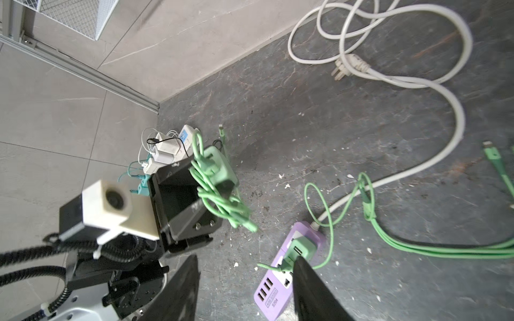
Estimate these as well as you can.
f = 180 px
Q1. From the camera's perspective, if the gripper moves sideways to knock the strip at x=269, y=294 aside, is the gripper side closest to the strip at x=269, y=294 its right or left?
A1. right

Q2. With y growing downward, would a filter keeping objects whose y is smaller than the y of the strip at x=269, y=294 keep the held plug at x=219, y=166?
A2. yes

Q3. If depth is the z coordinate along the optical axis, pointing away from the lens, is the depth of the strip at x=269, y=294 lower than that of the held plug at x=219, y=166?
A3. no

